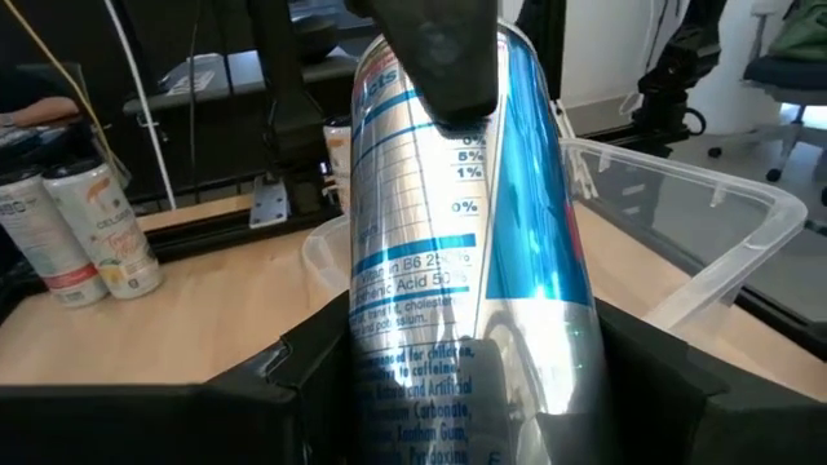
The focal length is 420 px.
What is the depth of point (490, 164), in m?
0.083
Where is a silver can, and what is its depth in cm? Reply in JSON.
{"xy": [84, 189], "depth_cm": 41.4}
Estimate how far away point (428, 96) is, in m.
0.087
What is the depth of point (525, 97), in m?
0.093
